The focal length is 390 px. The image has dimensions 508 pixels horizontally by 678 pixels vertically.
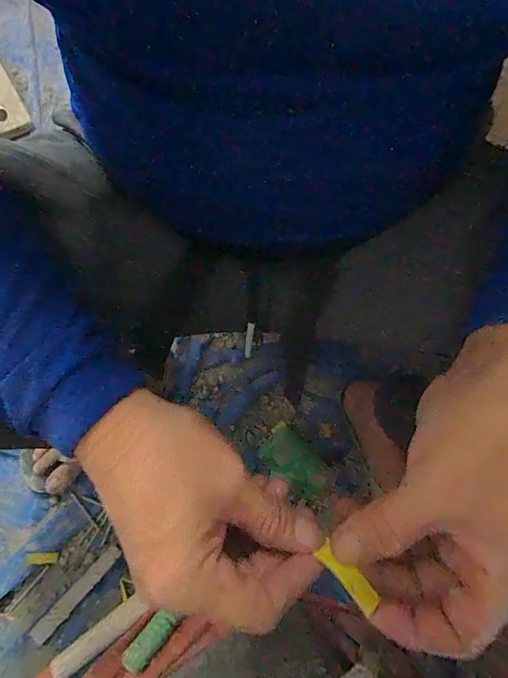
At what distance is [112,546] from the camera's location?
56.8cm

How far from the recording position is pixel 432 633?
0.182m

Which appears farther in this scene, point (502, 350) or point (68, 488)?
point (68, 488)

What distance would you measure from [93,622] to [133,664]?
0.284 feet

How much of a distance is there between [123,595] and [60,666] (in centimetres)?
10.5

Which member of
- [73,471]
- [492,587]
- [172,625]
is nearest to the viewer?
[492,587]

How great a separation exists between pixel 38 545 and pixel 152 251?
509 mm

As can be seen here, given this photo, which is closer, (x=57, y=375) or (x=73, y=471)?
(x=57, y=375)

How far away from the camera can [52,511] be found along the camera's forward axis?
23.12 inches

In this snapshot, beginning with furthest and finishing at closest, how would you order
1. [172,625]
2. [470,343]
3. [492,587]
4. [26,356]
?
[172,625], [26,356], [470,343], [492,587]

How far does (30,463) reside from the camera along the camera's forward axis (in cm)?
59.2

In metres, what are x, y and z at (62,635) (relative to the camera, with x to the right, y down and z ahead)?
(-0.257, 0.398, 0.528)

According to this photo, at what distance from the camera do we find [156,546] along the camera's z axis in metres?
0.165

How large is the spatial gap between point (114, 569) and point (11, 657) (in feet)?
0.521

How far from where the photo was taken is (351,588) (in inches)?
7.67

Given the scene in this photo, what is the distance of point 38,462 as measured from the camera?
58.8 cm

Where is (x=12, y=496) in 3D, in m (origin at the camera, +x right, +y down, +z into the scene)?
(-0.364, 0.237, 0.594)

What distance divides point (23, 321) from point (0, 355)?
0.087 ft

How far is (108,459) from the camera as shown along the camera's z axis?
0.176 m

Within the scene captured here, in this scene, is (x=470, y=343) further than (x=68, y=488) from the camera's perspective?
No

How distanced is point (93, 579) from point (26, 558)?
0.099 metres

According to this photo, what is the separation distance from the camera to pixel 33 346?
272 mm

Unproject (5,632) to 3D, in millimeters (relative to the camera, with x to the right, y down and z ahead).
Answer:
(-338, 398, 535)
